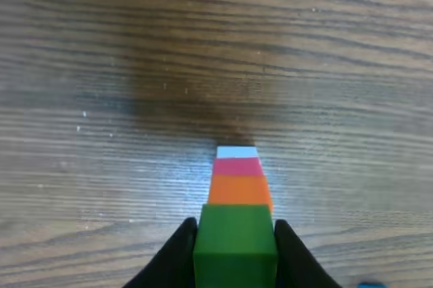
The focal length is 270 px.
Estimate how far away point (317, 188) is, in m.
0.193
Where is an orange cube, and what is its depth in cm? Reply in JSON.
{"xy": [240, 191], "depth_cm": 11.8}
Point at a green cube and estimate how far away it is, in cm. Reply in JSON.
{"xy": [235, 240], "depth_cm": 8.7}
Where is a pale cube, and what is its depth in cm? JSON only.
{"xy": [236, 152], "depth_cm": 16.9}
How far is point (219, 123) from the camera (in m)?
0.174
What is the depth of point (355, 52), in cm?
16.3
